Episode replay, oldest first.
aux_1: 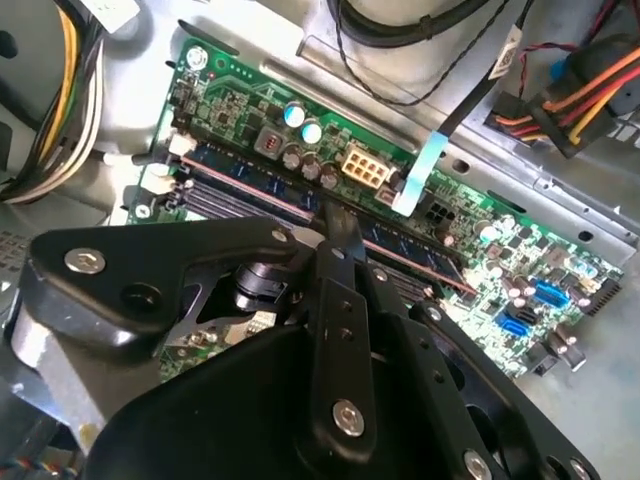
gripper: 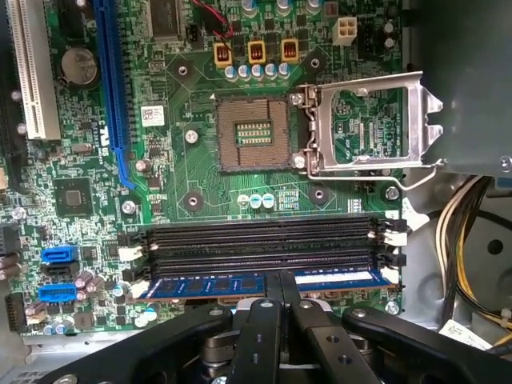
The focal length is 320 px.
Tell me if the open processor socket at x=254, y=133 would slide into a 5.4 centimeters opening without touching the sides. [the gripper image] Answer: yes
